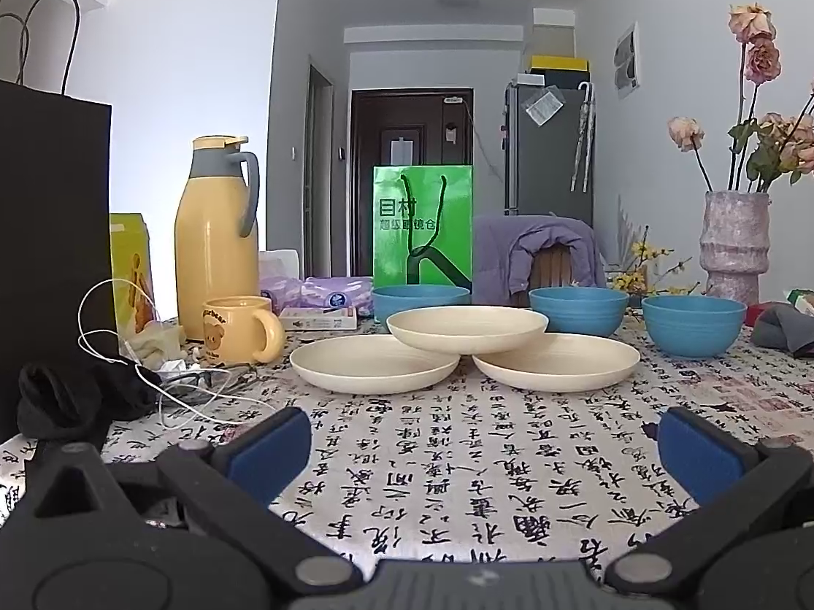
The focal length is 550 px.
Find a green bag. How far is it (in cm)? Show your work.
Position in the image: (420, 217)
Endpoints: (373, 228), (471, 228)
Size in pixels = 471 - 373 = 98 px
Real size ~ 16.5 cm
Distance = focal length * real size / size in pixels = 550 * 16.5 / 98 = 92.6 cm
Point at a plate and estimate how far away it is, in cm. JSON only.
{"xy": [566, 359], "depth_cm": 66.7}
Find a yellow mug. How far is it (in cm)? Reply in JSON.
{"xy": [242, 330], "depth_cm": 61.6}
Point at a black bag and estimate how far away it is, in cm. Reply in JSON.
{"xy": [27, 260], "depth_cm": 36.6}
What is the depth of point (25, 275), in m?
0.364
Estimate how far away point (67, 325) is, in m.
0.427
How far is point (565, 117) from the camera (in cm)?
336.8
